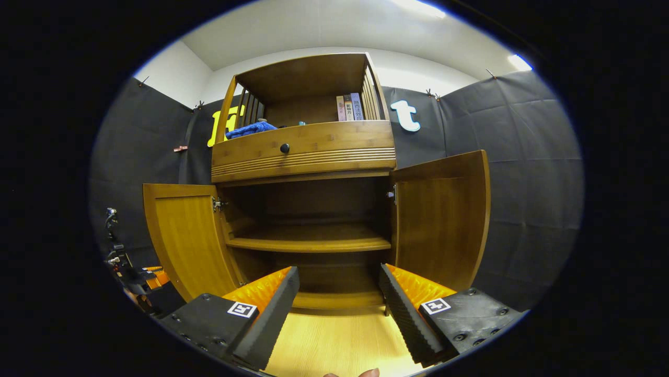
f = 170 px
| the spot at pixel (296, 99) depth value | 79.9 cm |
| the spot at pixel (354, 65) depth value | 52.5 cm |
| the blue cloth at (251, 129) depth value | 46.6 cm |
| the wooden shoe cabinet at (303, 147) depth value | 42.3 cm |
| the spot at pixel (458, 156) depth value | 17.0 cm |
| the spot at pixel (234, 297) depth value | 7.8 cm |
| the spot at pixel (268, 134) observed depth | 42.9 cm |
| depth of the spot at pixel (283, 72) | 53.9 cm |
